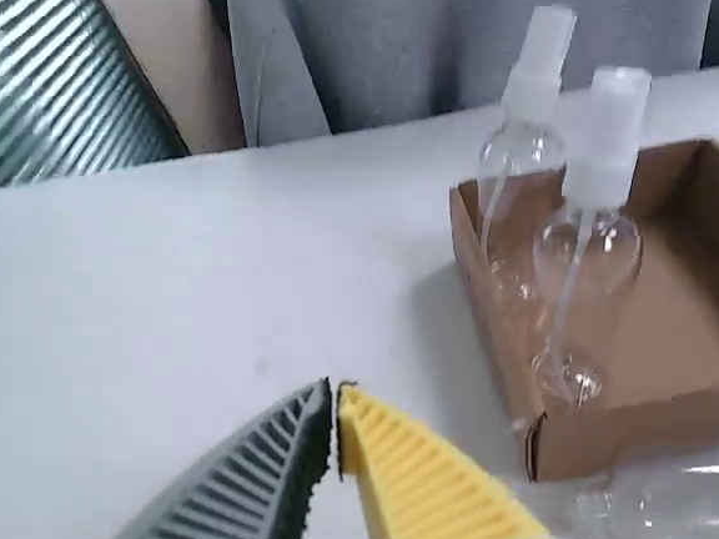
**Question:** Tell me the distance between the surface at (421, 513) and the surface at (372, 386).
1. 12.8 cm
2. 25.8 cm
3. 51.7 cm
**Answer:** 2

**Question:** Determine whether the surface at (421, 513) is positioned farther from the camera than the surface at (372, 386).
1. No
2. Yes
**Answer:** 1

**Question:** If I drew a straight line from the surface at (362, 24) to the surface at (669, 241), how long would it be?
1. 33.6 cm
2. 50.0 cm
**Answer:** 1

**Question:** How far would I have to move to get from the surface at (41, 418) to the surface at (481, 518) in a straight line?
1. 37.8 cm
2. 54.1 cm
**Answer:** 1

**Question:** What's the range from the camera to the surface at (41, 418)?
1. 54.5 cm
2. 38.1 cm
3. 26.6 cm
**Answer:** 2

**Question:** How far away does the surface at (101, 337) sit from the point where this was shot?
1. 90.0 cm
2. 61.9 cm
3. 42.5 cm
**Answer:** 3

